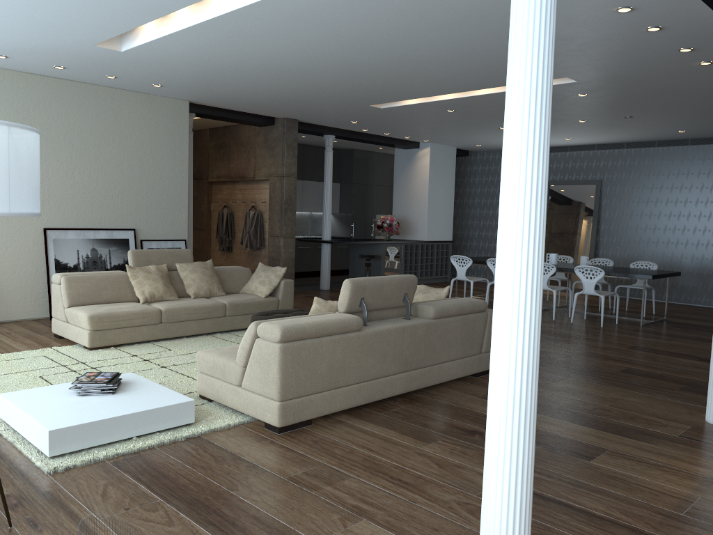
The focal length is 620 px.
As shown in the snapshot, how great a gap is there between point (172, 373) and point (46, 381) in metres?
0.96

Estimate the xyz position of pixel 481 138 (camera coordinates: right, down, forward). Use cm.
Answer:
(243, -251, 1199)

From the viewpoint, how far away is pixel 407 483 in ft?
10.8

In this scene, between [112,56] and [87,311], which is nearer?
[87,311]

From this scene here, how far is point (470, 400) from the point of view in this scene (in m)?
4.81

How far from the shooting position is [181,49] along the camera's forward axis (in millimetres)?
6136

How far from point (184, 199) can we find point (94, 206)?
52.1 inches

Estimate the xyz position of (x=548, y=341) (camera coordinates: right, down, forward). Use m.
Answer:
(2.27, 0.88, 7.31)

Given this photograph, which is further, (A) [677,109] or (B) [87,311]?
(A) [677,109]

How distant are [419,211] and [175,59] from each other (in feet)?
24.6

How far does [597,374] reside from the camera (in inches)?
228

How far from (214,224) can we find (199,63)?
561cm

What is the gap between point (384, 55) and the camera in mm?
6098

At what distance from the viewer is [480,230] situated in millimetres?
14290

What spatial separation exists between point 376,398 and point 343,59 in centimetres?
356

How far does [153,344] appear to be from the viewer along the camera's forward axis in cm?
638

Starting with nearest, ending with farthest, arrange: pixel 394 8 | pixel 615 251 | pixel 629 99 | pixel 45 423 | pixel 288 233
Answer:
1. pixel 45 423
2. pixel 394 8
3. pixel 629 99
4. pixel 288 233
5. pixel 615 251

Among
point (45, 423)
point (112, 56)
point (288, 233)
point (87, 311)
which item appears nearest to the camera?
point (45, 423)

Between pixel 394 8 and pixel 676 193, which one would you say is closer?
pixel 394 8

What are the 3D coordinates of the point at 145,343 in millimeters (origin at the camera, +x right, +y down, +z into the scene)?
(-2203, 787, 6436)

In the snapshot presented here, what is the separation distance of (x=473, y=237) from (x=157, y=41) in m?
9.86

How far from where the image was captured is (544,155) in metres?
2.19

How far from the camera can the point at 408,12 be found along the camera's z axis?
4.80 m
